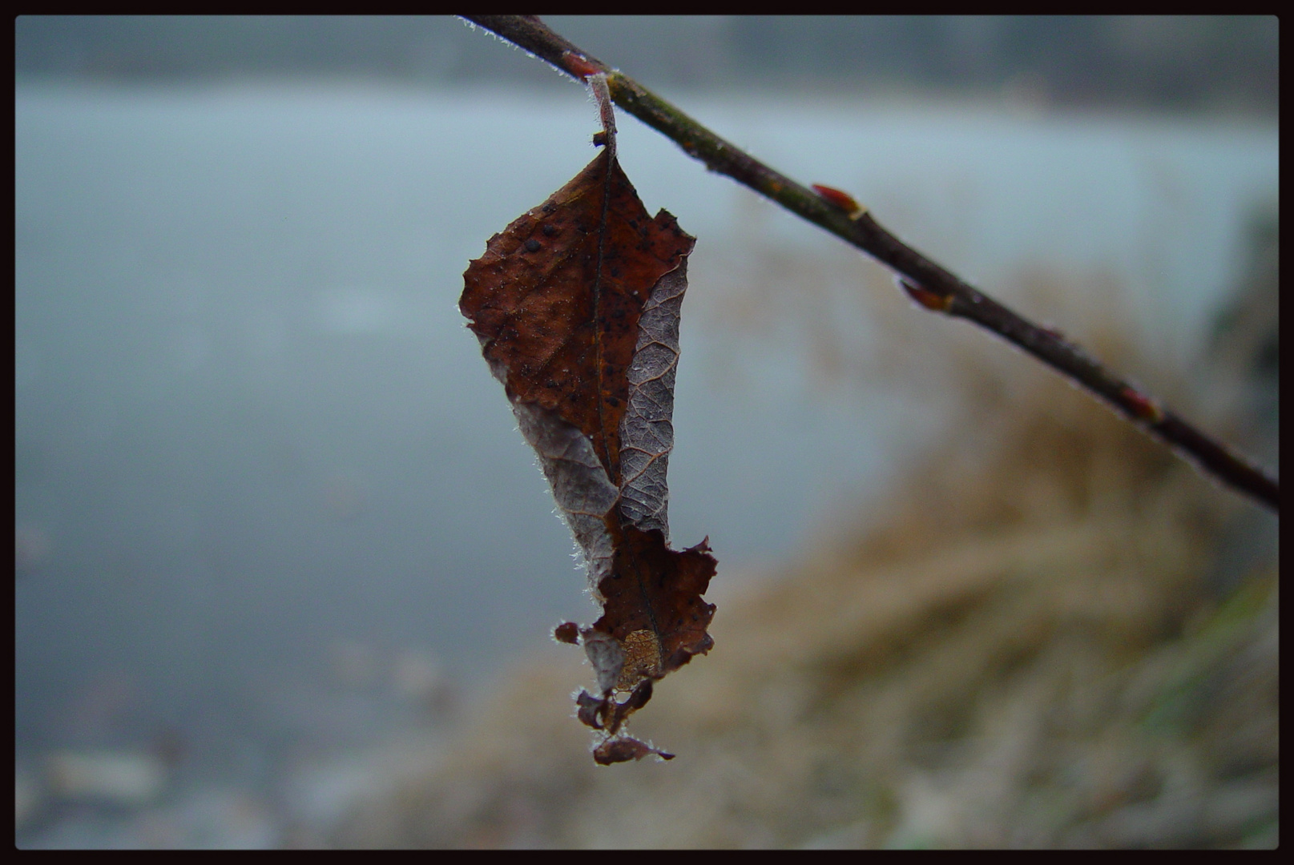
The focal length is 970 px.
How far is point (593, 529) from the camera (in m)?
0.085
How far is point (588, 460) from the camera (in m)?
0.083
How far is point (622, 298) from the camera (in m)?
0.089
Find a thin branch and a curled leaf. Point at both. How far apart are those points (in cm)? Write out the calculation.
Thin branch: pixel (892, 255), depth ≈ 10.8 cm
Curled leaf: pixel (599, 412), depth ≈ 8.7 cm
Offset across the image ≈ 3.6 cm
Depth offset = 10.8 − 8.7 = 2.1 cm
Distance = √(offset across the image² + depth offset²) = √(3.6² + 2.1²) = 4.2 cm
